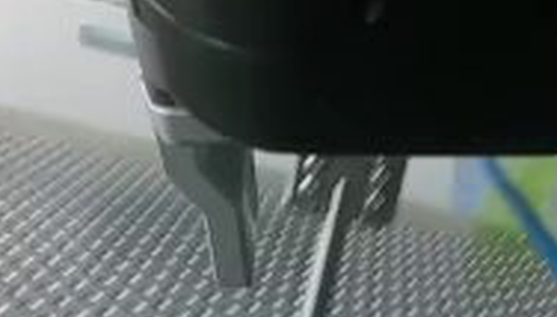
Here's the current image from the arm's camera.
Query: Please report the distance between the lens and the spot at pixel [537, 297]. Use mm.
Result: Around 525 mm.
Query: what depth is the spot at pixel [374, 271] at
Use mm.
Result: I'd estimate 514 mm.
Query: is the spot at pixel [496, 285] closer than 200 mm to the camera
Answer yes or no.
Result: No.
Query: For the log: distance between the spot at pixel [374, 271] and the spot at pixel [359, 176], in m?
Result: I get 0.269 m.
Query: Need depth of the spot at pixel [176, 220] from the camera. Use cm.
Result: The spot at pixel [176, 220] sits about 52.7 cm away.
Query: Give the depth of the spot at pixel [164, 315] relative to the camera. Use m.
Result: The spot at pixel [164, 315] sits about 0.408 m away.
